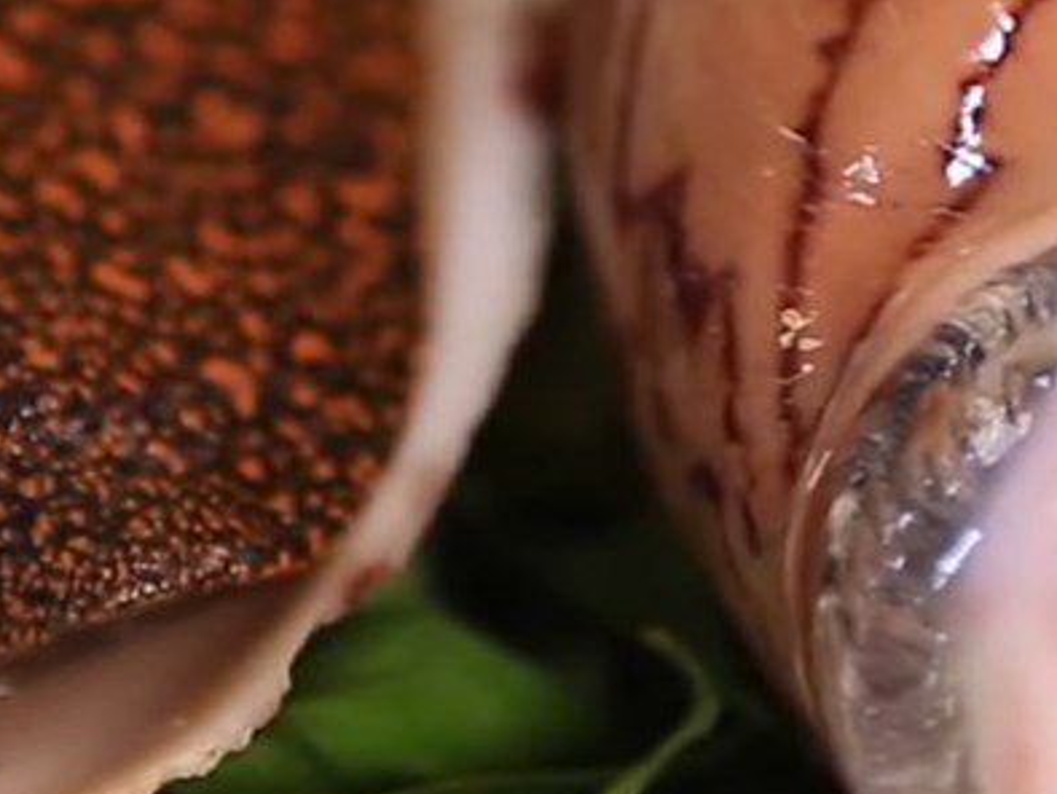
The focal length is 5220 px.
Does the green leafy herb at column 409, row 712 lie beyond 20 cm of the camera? Yes
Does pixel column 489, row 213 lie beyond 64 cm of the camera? No
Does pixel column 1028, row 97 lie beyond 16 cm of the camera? Yes
